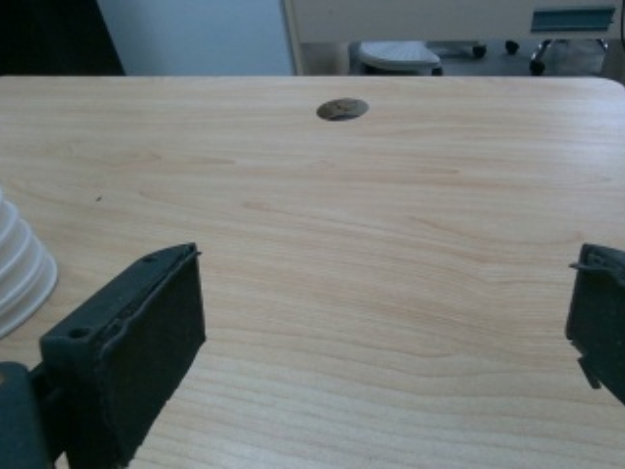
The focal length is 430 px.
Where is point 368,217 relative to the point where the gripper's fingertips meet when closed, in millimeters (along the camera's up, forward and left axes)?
(17, 157, -18)

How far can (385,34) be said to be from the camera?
55.47 inches

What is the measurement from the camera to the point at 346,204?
0.929 feet

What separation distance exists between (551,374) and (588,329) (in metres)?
0.11

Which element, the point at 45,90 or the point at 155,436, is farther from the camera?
the point at 45,90

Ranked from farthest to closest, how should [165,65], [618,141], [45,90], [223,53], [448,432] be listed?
[165,65] → [223,53] → [45,90] → [618,141] → [448,432]

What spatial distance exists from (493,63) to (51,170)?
6.563 ft

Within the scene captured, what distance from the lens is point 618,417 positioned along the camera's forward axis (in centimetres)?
15.3

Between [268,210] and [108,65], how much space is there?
4.899 ft

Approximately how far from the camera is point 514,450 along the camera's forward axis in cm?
15.1

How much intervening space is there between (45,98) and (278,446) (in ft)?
1.77

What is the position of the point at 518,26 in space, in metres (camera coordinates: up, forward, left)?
(0.634, 1.237, -0.628)

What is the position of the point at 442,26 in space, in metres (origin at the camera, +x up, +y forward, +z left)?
(0.666, 1.322, -0.416)

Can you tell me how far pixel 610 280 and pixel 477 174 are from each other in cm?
22.6

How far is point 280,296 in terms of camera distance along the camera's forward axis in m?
0.23

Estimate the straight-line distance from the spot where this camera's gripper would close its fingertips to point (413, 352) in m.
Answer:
0.10

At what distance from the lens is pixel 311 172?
32.0cm

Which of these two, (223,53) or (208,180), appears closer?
(208,180)

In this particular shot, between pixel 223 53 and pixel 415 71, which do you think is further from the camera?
pixel 415 71

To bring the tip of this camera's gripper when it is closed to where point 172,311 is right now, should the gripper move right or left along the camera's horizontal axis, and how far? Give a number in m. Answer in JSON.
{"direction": "left", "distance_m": 0.043}

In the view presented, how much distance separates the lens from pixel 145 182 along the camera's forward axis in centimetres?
34.5

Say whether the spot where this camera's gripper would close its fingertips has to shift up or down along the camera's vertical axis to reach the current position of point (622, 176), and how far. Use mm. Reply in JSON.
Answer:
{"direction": "up", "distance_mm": 44}

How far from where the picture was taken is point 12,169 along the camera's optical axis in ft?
1.31

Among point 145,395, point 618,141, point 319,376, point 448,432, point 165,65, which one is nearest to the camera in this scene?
point 145,395

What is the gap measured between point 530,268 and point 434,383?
0.286 feet

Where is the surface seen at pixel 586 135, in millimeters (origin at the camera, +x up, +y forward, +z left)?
(75, 305, -209)

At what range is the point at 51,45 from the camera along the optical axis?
1.39 meters
